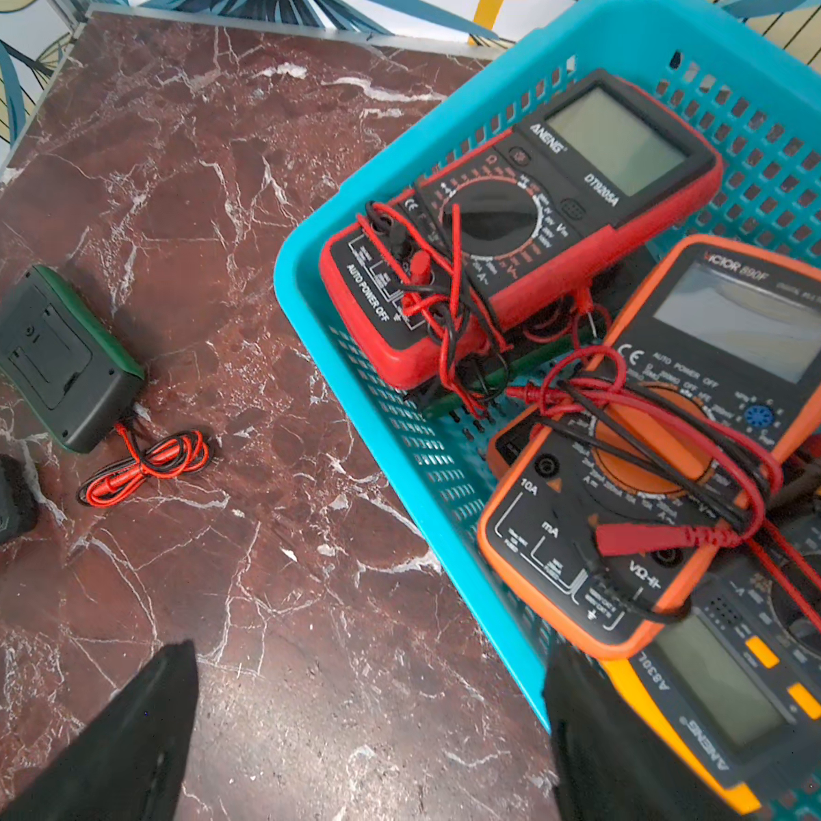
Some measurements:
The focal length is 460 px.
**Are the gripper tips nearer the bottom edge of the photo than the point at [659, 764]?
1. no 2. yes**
1.

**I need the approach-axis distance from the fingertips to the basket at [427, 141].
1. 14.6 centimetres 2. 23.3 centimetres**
2.

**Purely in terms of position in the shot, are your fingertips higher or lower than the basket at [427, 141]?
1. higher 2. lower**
2.

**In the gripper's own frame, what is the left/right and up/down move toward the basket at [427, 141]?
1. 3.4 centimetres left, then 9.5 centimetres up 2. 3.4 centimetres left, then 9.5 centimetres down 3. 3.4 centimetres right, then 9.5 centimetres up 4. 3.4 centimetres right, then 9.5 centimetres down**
3.

